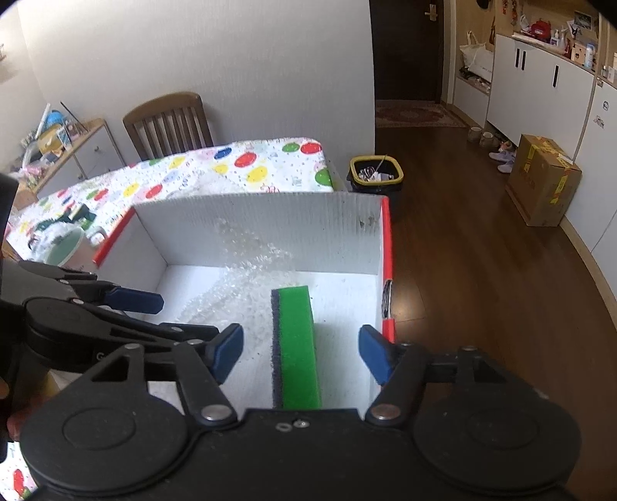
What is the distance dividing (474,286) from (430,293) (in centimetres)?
21.5

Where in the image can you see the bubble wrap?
[235, 285]

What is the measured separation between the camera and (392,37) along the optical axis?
6.085 feet

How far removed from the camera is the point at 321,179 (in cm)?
42.0

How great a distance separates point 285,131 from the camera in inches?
46.04

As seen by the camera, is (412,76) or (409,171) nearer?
(409,171)

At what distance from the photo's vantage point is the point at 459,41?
5.611 ft

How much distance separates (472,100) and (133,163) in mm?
2540

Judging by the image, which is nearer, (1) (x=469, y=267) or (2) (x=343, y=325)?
(2) (x=343, y=325)

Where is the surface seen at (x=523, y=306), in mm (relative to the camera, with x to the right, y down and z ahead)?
(943, 188, 962)

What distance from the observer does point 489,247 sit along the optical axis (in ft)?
3.883

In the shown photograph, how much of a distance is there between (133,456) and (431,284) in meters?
1.204

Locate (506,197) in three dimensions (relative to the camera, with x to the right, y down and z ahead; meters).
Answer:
(1.229, -0.389, 1.400)

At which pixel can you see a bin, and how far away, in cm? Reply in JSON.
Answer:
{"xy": [375, 173], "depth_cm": 123.8}

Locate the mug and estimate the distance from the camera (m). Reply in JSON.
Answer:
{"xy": [73, 246], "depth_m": 0.308}

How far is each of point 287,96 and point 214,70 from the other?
32.3 centimetres

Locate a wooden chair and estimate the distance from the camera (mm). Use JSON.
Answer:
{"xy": [169, 123], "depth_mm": 1070}

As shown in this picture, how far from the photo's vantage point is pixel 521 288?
3.336 ft

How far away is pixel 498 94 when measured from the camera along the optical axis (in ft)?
4.889

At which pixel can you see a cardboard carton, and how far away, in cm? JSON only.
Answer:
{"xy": [544, 181], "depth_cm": 103.1}

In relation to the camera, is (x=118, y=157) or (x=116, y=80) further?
(x=118, y=157)

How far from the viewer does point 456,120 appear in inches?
82.32
